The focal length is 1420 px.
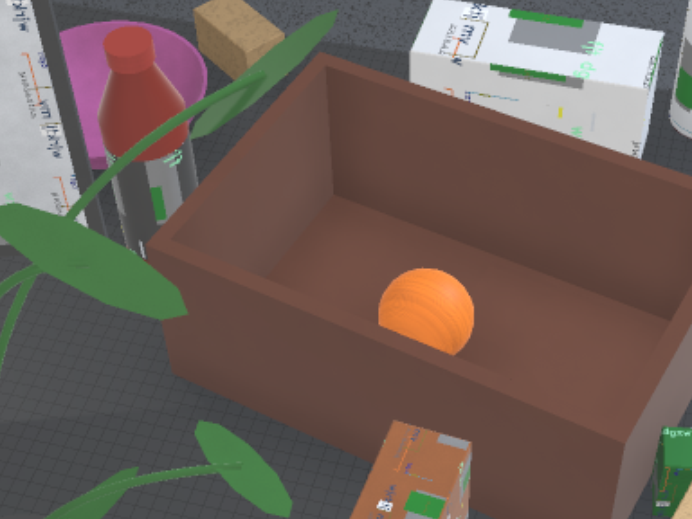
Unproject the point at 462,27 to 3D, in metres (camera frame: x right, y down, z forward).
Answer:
(0.081, -0.161, 1.001)

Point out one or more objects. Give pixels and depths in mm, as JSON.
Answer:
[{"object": "bottle", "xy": [128, 121], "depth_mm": 881}]

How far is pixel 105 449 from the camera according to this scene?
0.878 meters

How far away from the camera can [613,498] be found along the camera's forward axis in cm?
75.6

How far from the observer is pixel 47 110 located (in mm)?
795

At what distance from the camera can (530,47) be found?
983mm

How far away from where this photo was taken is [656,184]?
855 mm

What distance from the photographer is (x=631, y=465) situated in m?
0.766

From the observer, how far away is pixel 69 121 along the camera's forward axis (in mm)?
803

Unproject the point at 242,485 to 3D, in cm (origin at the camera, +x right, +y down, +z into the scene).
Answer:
(-4.5, 9.8, 60.8)

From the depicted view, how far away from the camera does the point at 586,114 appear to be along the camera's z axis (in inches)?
38.54
